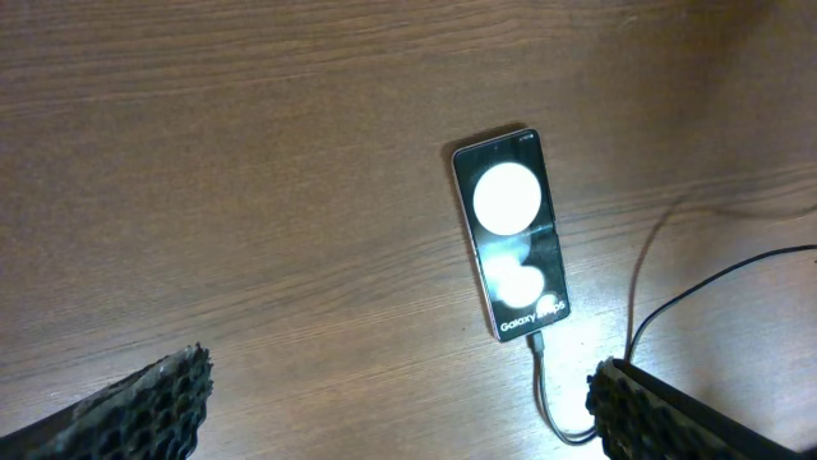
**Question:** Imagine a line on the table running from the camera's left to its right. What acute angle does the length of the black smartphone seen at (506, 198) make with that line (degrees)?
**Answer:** 74°.

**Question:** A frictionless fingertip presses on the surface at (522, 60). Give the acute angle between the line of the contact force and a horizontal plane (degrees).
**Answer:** 90°.

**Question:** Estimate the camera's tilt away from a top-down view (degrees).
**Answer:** 16°.

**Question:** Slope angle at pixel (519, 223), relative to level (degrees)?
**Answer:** 2°.

